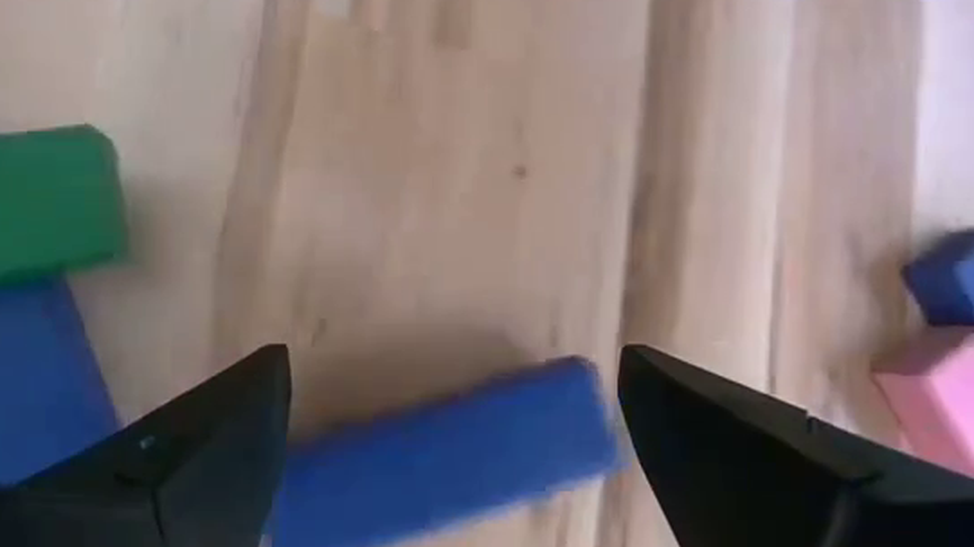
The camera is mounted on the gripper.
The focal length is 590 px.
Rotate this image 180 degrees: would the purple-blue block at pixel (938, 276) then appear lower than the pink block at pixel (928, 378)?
yes
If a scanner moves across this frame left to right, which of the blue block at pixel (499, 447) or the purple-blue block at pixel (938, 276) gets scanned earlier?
the blue block
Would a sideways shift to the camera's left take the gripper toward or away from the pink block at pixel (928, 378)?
away from
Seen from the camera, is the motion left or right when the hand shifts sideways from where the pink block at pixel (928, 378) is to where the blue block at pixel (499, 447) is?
left
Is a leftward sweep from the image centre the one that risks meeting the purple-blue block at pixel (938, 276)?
no
